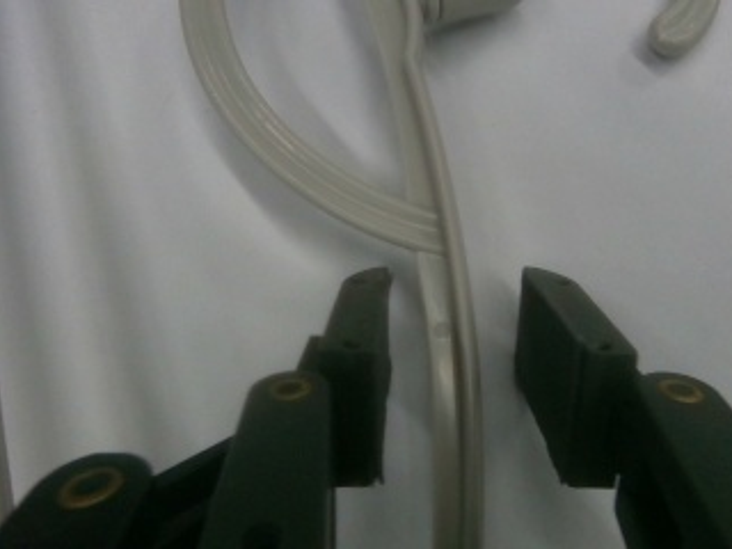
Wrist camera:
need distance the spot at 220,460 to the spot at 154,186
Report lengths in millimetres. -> 83 mm
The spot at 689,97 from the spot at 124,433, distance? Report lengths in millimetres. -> 154 mm
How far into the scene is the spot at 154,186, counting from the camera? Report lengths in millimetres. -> 126 mm
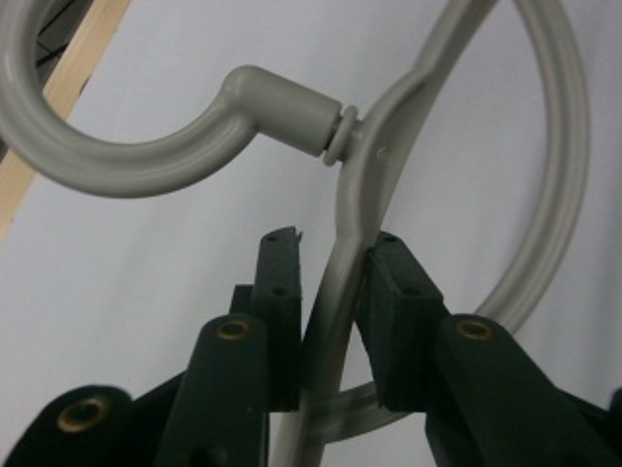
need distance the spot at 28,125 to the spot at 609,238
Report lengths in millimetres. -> 225 mm
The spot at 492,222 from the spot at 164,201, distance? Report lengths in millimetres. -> 206 mm
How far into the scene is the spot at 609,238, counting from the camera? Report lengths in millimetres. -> 196 mm
